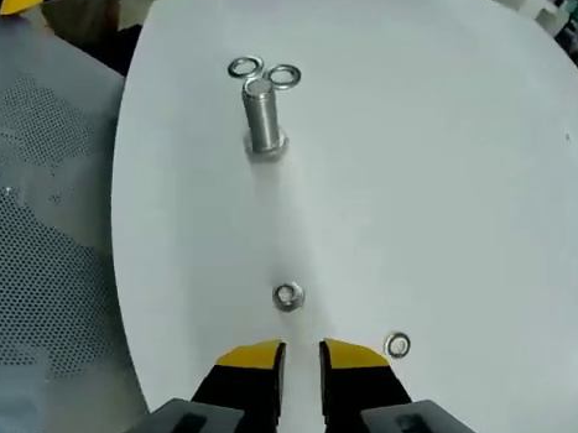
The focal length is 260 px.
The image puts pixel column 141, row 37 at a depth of 11.2 in.
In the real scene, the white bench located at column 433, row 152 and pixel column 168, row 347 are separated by 10.4 in, point to point.
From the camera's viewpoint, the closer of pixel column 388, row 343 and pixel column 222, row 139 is pixel column 388, row 343.
